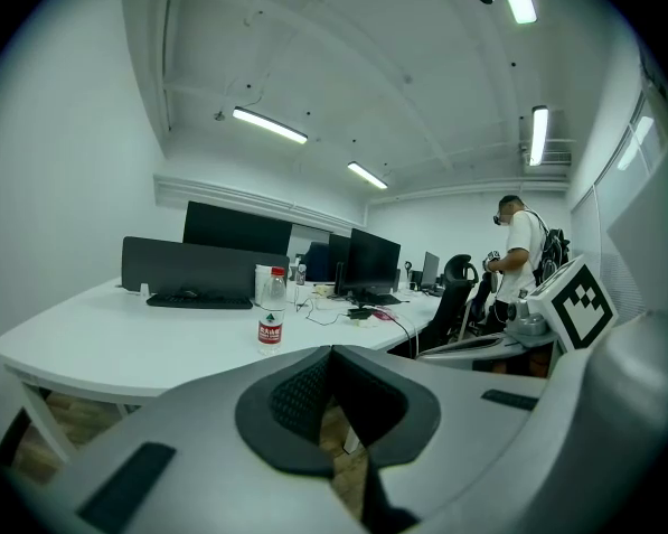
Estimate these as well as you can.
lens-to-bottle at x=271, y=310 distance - 0.38 m
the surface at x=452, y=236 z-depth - 3.19 m
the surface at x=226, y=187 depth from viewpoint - 2.56 m
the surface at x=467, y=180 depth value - 2.88 m
